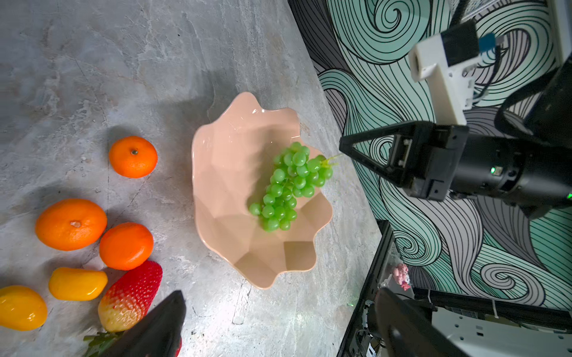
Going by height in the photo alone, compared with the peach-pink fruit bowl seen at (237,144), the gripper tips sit lower.
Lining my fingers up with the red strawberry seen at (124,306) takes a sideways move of 0.145 meters left.
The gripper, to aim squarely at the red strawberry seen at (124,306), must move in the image down.
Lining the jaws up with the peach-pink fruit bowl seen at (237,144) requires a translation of 0.066 meters left and 0.000 meters up.
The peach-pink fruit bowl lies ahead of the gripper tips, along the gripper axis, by 0.229 meters.
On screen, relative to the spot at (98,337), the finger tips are higher.
